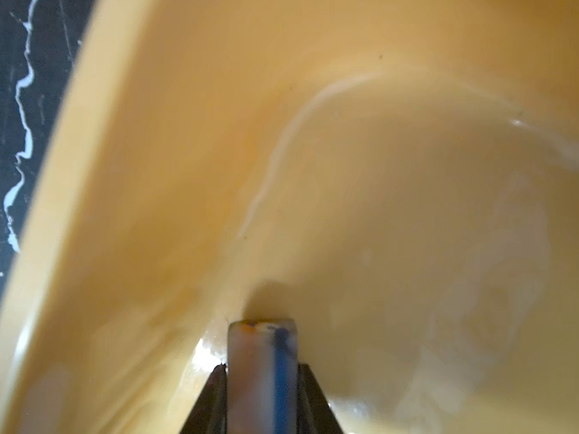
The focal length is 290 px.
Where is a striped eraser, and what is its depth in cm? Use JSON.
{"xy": [261, 381], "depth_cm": 7.8}
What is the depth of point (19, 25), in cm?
10.1
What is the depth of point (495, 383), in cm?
8.9
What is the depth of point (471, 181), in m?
0.082
